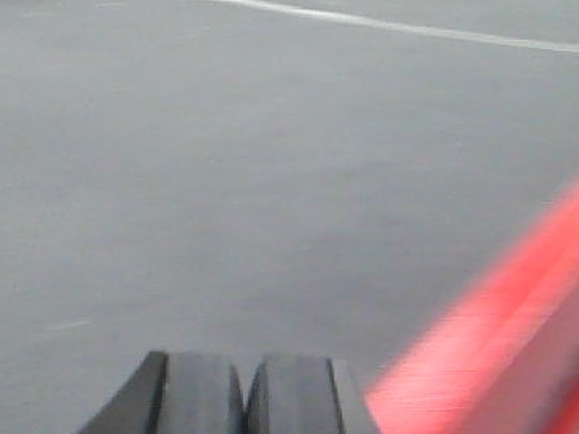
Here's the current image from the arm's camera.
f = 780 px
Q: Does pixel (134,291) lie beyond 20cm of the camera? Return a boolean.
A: True
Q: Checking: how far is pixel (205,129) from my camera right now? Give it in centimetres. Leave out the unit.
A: 60.7
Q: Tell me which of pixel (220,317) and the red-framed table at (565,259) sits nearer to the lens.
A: pixel (220,317)
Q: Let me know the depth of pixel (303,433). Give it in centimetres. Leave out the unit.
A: 10.0
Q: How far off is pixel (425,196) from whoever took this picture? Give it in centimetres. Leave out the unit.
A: 50.3
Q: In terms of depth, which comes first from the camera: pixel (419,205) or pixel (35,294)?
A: pixel (35,294)
